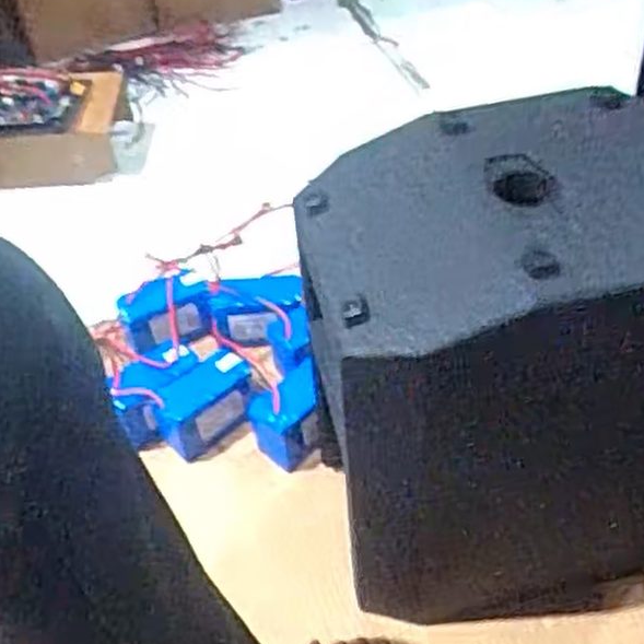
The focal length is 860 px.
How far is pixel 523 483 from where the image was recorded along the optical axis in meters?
0.694

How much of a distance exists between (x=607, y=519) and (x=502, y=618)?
0.525 feet

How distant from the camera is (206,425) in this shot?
0.966 metres

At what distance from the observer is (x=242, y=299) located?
1052 mm

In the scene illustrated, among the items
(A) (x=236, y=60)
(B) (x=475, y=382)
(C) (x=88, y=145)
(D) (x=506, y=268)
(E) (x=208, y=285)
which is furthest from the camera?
(A) (x=236, y=60)

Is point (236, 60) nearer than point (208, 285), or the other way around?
point (208, 285)

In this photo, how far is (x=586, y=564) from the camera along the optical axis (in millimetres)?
771

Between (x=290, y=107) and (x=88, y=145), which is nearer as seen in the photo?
(x=88, y=145)

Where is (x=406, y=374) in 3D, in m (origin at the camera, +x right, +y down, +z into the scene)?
(0.061, 0.038, 0.615)

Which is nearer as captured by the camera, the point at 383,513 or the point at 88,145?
the point at 383,513

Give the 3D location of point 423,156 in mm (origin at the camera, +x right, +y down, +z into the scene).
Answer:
(80, -130, 675)

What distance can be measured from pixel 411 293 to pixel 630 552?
0.360 metres

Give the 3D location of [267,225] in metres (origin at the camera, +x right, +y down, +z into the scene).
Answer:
(-0.081, -0.142, 1.275)

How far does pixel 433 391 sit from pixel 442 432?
0.142ft

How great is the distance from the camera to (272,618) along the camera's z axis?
3.051 ft

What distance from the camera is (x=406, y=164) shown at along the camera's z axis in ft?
2.229

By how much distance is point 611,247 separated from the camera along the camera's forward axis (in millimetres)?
575

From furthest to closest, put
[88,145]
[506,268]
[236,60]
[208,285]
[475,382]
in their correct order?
1. [236,60]
2. [88,145]
3. [208,285]
4. [475,382]
5. [506,268]

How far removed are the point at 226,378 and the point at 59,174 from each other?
594 mm

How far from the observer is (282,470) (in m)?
0.944

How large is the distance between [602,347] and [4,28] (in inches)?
68.14

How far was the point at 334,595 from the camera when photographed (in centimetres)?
92.4

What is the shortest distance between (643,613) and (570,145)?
0.442 meters
